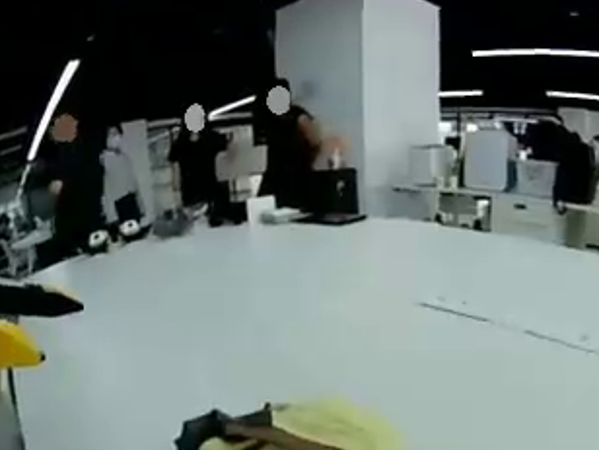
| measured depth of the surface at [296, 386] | 41cm |
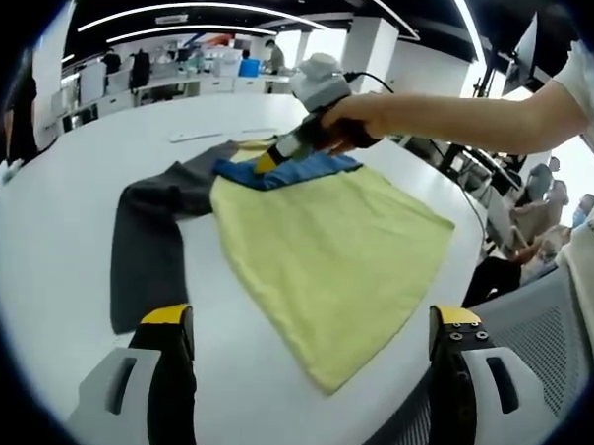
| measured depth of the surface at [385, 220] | 30cm |
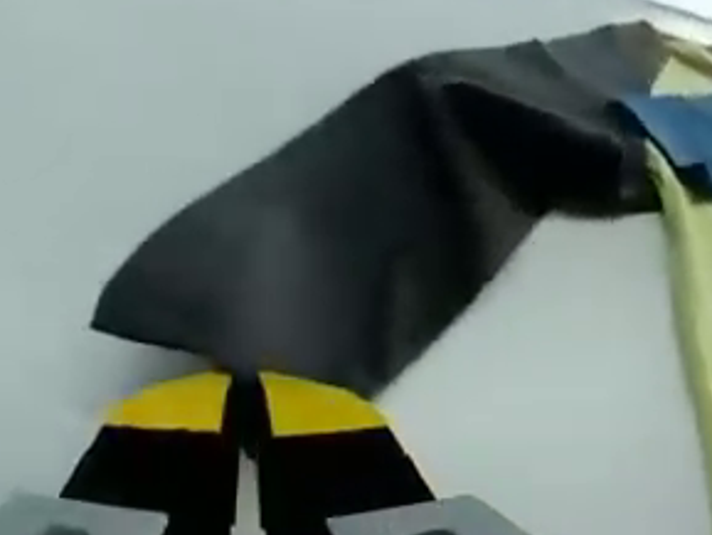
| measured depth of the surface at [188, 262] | 14cm |
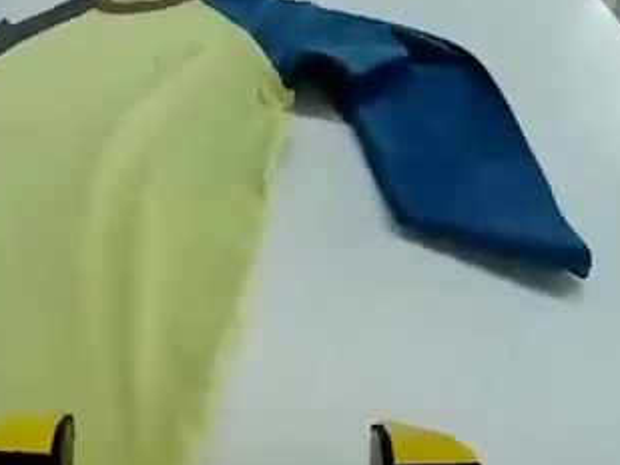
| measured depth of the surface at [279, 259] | 19cm |
